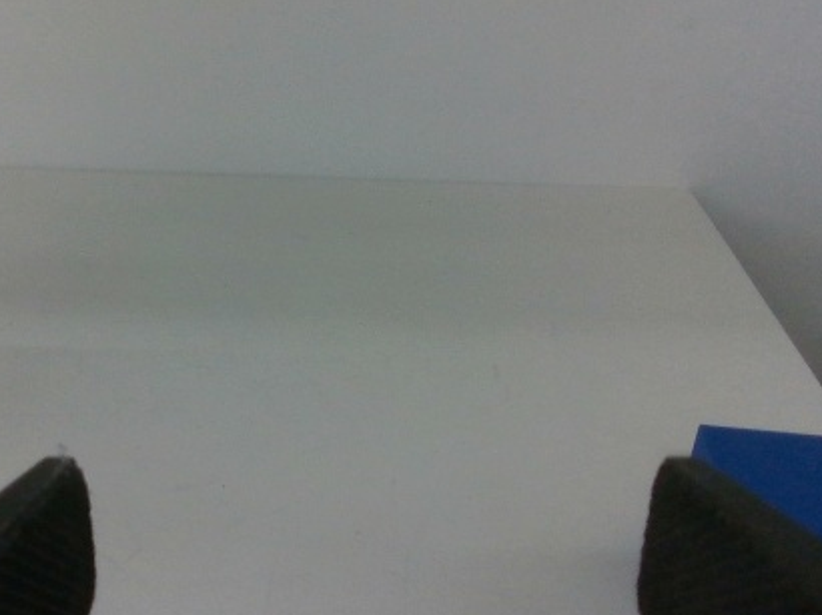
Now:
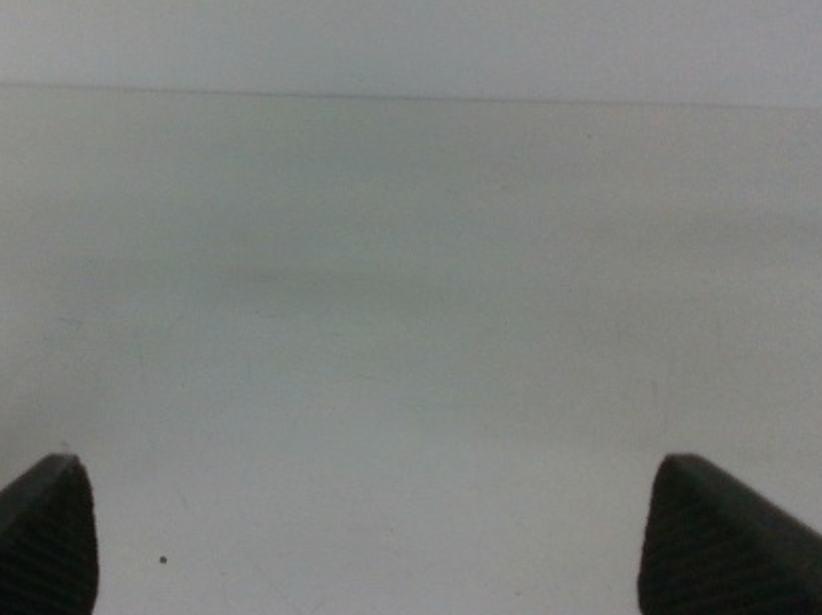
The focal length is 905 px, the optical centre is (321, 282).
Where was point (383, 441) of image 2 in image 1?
[223, 421]
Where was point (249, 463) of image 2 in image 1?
[73, 441]
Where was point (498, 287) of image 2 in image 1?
[347, 305]
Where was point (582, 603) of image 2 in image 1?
[432, 549]
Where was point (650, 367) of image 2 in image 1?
[496, 362]
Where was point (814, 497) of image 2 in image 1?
[662, 457]
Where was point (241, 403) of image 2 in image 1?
[70, 392]
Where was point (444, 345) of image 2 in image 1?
[291, 347]
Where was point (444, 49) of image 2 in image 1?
[297, 124]
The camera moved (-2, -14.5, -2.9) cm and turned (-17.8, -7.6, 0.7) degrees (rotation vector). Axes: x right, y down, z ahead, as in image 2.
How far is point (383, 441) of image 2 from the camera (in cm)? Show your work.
Same point in image 1: (223, 421)
Lens distortion: small
With the camera's turn undone = (223, 421) rotated by (17.8, 7.6, -0.7) degrees = (344, 138)
Parallax in y = 138 - 441 = -303 px
Pixels from centre = 138 - 282 = -144 px
Depth = (focal length * move down - pixels from centre * move ahead) / parallax = (905 * (-14.5) - (-144) * (-2.9)) / (-303) = (-13122.5 - 417.6) / (-303) = -13540.1 / (-303) = 44.7 cm
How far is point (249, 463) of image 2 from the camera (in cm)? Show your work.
Same point in image 1: (73, 441)
Lens distortion: small
With the camera's turn undone = (73, 441) rotated by (17.8, 7.6, -0.7) degrees = (200, 159)
Parallax in y = 159 - 463 = -304 px
Pixels from centre = 159 - 282 = -123 px
Depth = (focal length * move down - pixels from centre * move ahead) / parallax = (905 * (-14.5) - (-123) * (-2.9)) / (-304) = (-13122.5 - 356.7) / (-304) = -13479.2 / (-304) = 44.3 cm
